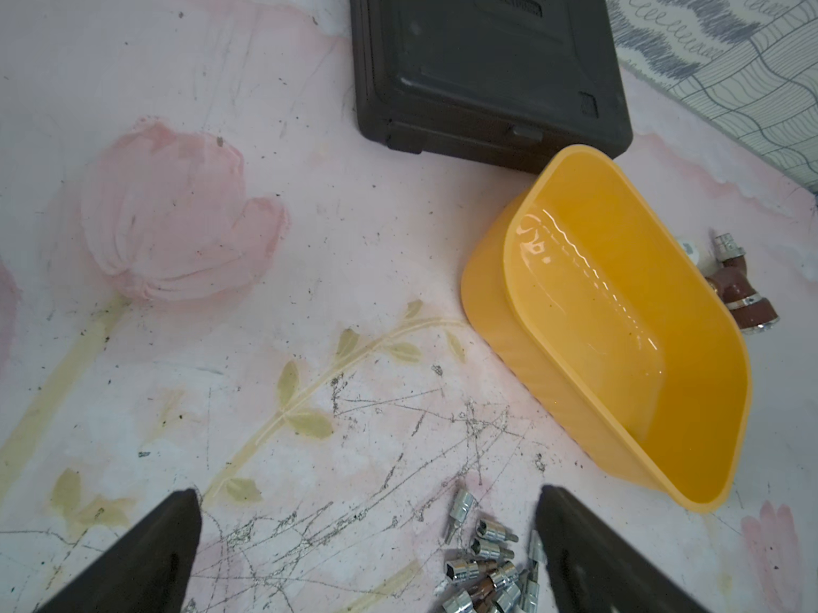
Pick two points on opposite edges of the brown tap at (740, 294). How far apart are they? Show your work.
Actual size ≈ 10.5 cm
Opposite edges: (715, 245), (759, 330)
Size in the image = √((759 − 715)² + (330 − 245)²) = 96 px
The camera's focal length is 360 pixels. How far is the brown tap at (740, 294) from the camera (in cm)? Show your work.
Distance from the camera = focal length × actual size ÷ size in the image = 360 × 10.5 ÷ 96 = 39.4 cm
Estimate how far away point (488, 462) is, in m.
0.264
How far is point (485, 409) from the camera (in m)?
0.271
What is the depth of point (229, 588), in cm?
19.0
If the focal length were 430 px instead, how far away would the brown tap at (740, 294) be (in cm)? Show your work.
Distance from the camera = focal length × actual size ÷ size in the image = 430 × 10.5 ÷ 96 = 47.0 cm
